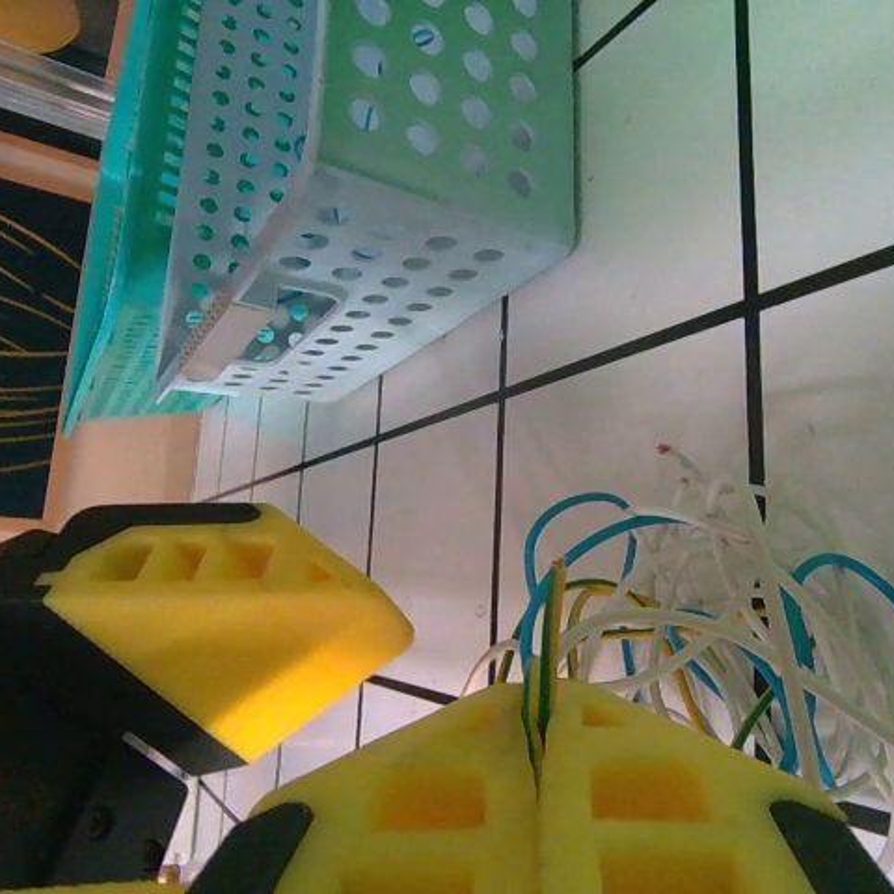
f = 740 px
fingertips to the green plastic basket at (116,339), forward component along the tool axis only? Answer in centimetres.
30 centimeters
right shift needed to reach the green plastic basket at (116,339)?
No
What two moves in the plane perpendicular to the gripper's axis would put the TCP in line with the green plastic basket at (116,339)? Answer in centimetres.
Left: 21 centimeters, then down: 4 centimeters
